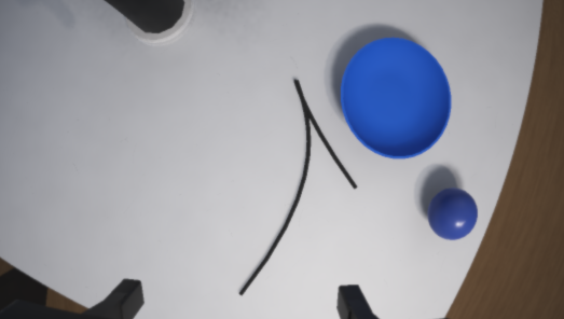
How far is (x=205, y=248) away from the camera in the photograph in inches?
16.07

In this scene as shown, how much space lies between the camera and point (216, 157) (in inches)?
15.77

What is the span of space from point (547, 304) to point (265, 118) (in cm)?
216.8

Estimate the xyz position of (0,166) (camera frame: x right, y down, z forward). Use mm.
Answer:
(-414, 10, 381)

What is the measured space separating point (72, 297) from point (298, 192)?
1.189 feet

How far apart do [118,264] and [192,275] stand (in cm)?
10.4

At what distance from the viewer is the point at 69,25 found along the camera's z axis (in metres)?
0.374

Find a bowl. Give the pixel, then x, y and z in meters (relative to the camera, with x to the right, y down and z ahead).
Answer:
(396, 98), at (0.143, -0.076, 0.405)

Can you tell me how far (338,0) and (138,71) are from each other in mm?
266

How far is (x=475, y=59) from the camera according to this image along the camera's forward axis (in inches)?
16.21

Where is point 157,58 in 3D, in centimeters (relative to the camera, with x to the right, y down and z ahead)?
(-15.2, -12.4, 38.7)

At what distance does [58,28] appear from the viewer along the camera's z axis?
0.373 metres

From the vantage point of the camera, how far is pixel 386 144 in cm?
39.7

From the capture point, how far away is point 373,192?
41.6 centimetres

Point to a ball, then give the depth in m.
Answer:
(452, 213), 0.362 m

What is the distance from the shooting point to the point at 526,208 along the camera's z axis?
1419 mm
